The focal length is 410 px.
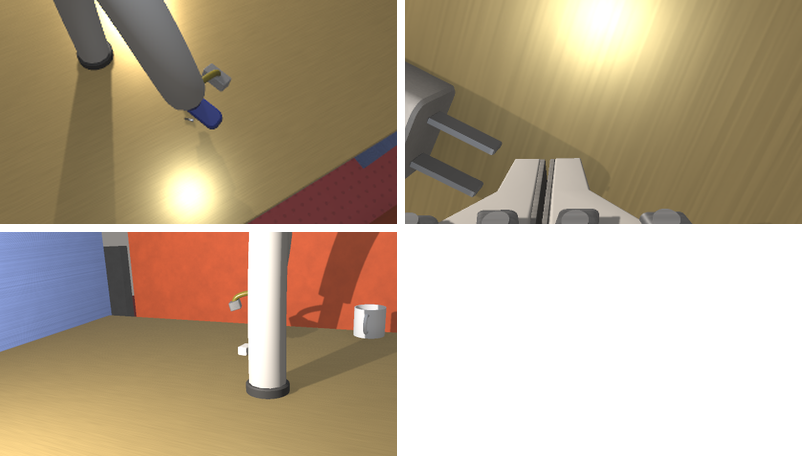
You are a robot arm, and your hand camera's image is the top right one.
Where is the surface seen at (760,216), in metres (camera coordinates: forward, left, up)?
(0.115, -0.043, -0.029)

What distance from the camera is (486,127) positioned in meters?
0.113

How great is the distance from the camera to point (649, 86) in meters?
0.108

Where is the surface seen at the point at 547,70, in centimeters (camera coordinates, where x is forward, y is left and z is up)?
(10.8, 1.5, 1.1)

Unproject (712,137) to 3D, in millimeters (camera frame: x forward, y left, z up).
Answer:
(110, -29, -7)

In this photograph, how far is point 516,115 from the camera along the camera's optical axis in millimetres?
112

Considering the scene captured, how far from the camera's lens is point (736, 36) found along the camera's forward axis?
0.338 feet

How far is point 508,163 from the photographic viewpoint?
0.115 meters

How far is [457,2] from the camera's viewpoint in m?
0.105

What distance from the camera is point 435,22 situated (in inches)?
4.20

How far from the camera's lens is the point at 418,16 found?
107 millimetres

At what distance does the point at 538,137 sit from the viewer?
11.3 centimetres
